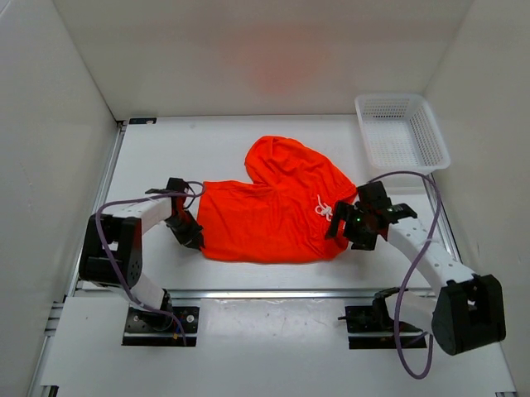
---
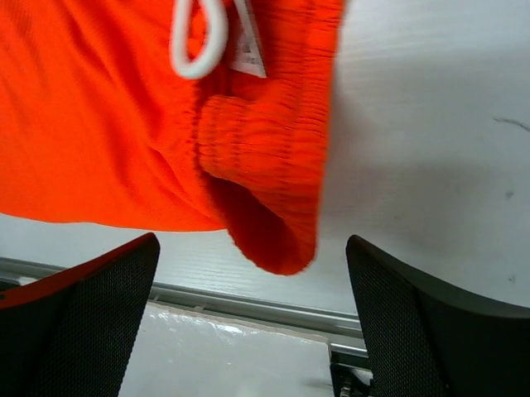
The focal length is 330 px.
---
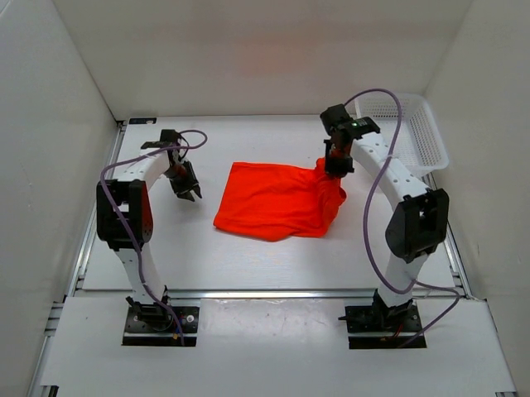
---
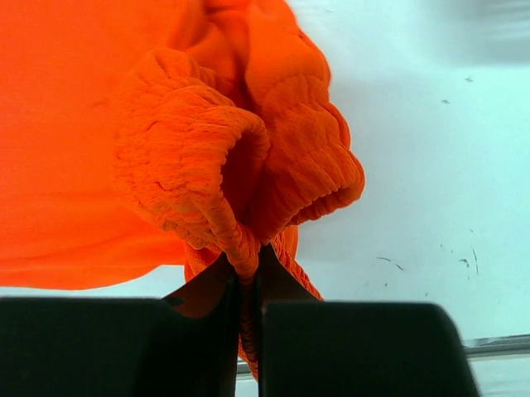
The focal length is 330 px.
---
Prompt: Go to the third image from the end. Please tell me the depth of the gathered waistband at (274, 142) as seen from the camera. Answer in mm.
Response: 160 millimetres

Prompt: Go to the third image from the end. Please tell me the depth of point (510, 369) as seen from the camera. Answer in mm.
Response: 54 millimetres

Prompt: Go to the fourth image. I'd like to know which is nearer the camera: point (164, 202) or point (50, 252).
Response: point (164, 202)

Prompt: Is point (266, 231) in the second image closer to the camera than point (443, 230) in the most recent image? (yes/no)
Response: yes

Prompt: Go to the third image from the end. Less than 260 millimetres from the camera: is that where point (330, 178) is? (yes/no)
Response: yes

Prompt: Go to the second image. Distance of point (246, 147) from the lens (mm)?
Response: 162 millimetres

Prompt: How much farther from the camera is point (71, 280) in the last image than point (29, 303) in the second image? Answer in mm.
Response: 255 millimetres

